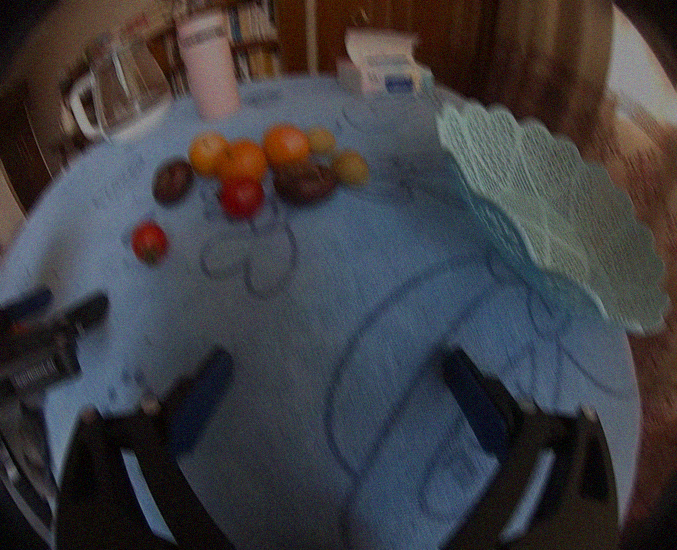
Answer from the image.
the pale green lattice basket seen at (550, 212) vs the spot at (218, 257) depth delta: 23 millimeters
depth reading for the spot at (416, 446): 86 millimeters
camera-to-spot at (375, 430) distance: 91 millimeters
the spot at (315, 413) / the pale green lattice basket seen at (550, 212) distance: 238 millimeters
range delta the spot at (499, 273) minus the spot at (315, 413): 39 millimeters
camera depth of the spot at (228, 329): 117 millimeters
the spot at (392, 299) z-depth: 126 millimeters
